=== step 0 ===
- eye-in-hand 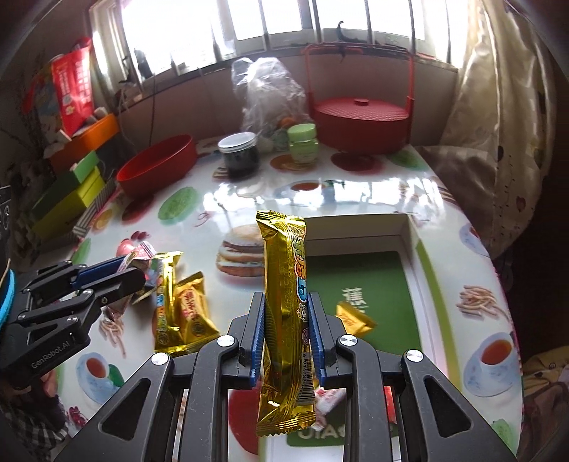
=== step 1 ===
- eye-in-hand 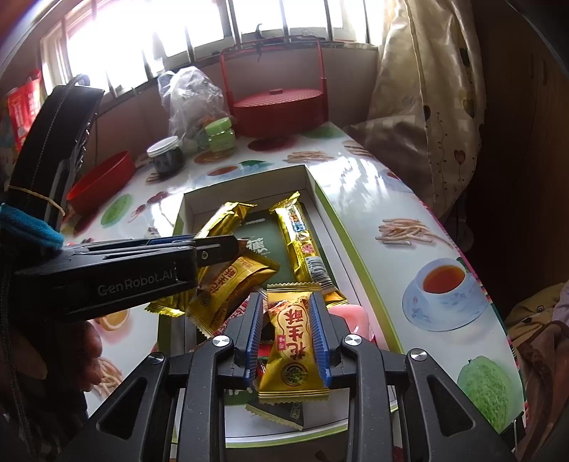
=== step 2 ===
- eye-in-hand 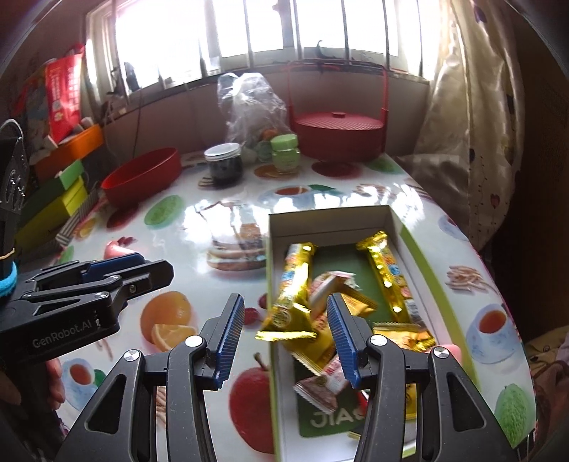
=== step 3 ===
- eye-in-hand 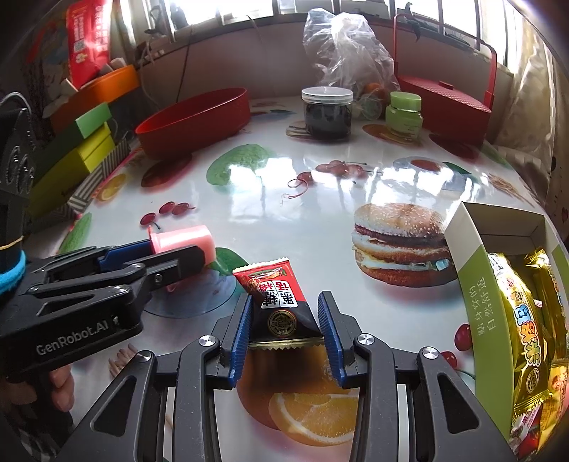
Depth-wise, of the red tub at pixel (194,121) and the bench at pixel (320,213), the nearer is the bench.
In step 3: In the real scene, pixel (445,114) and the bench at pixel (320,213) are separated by thirty-one centimetres, point to point.
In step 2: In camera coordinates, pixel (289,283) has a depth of sixteen centimetres.
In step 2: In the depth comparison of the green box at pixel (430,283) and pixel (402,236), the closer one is the green box at pixel (430,283).
